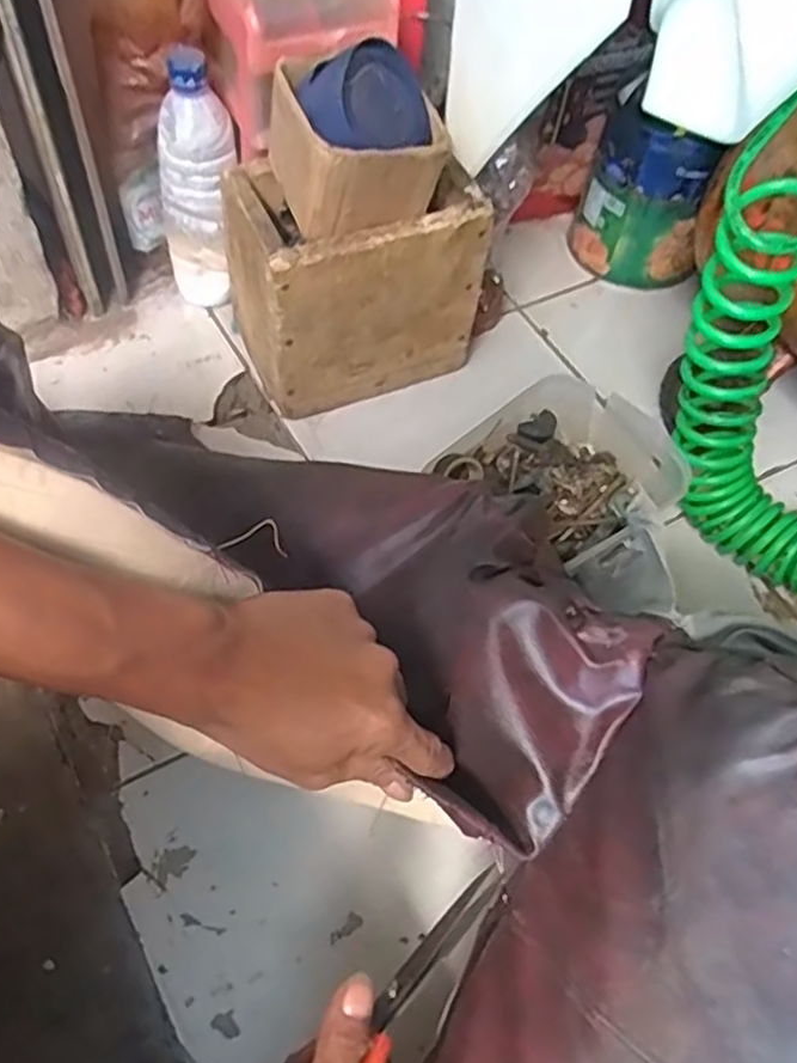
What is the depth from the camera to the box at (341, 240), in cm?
67.6
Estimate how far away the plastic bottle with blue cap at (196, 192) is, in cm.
71.4
